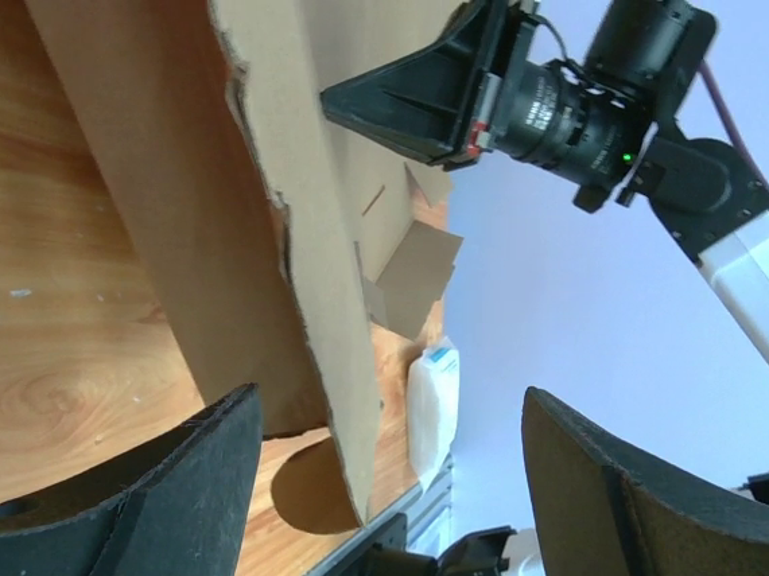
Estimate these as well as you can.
[request] Could you work out how far sideways the hand needs to shift to line up with the box at (173,128)? Use centimeters. Return JSON. Count right as positive.
[reply] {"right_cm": -6.2}
[request] how far do I still have to push forward to be even with the box at (173,128)
Use centimeters. Return JSON.
[reply] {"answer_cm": 6.6}
